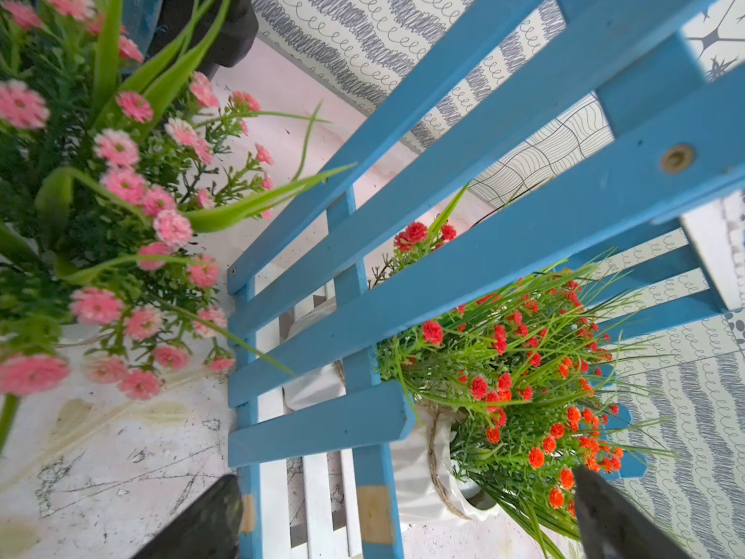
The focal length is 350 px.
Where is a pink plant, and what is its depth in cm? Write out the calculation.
Location: (18, 104)
Endpoints: (7, 122), (29, 89)
Span in pixels = √((29 − 7)² + (122 − 89)²) = 40 px
Real span ≈ 1.0 cm
Distance = focal length × real span / span in pixels = 350 × 1.0 / 40 = 8.8 cm
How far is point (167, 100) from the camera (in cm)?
13.1
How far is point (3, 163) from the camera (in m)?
0.122
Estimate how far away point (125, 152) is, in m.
0.102
